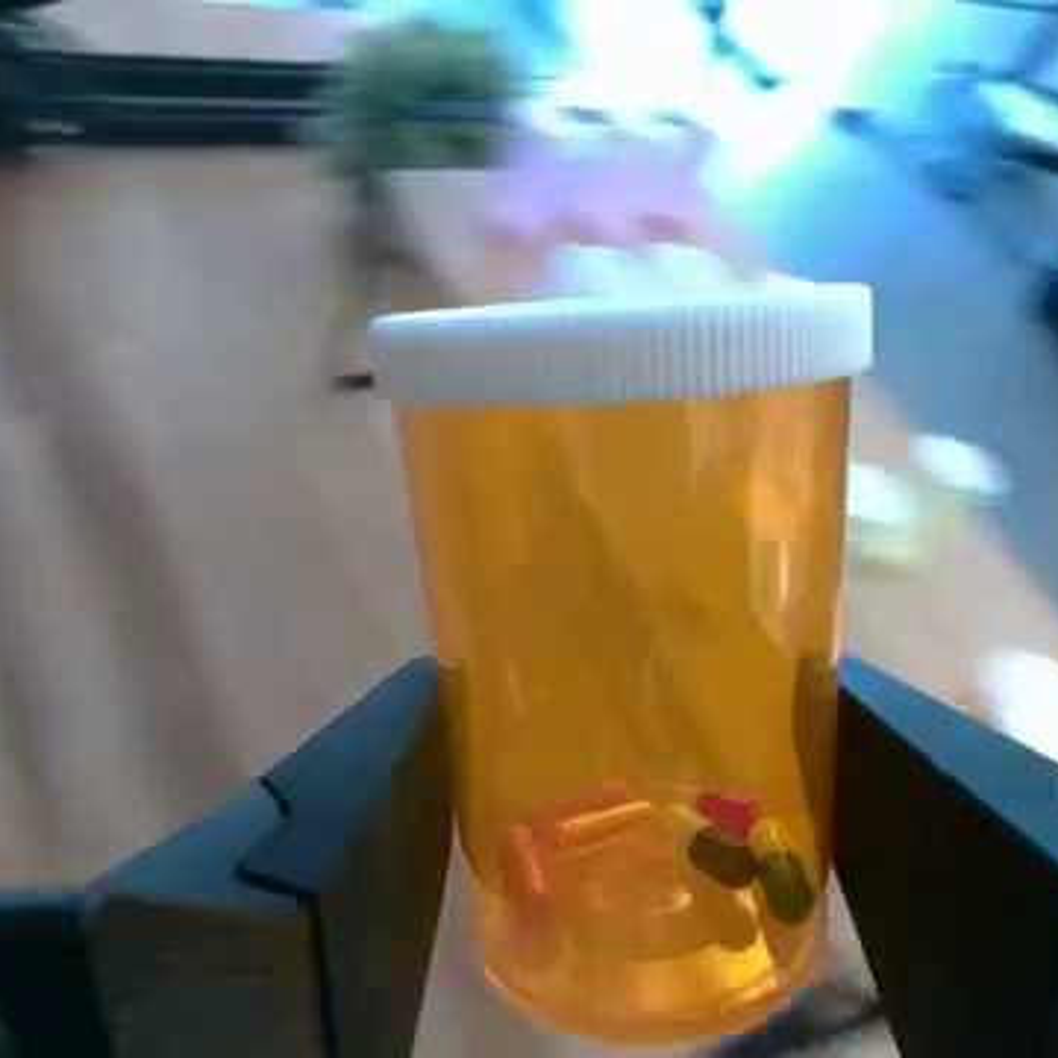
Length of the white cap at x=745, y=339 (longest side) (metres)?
Measured along its longest side, the white cap at x=745, y=339 is about 0.042 m.
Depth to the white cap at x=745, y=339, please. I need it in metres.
From the lens, the white cap at x=745, y=339 is about 0.074 m away.
